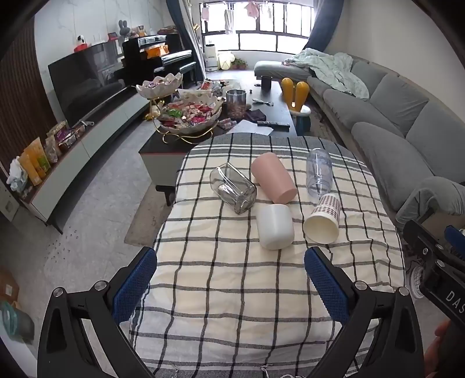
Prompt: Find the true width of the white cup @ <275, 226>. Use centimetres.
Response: About 6.3 cm.

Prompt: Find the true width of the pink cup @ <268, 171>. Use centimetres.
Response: About 6.8 cm.

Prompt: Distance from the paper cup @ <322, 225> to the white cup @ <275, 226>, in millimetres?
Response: About 95 mm.

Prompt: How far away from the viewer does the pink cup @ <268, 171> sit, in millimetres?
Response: About 376 mm.

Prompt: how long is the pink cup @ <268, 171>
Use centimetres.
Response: About 12.0 cm.

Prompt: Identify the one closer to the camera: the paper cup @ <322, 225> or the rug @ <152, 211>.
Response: The paper cup.

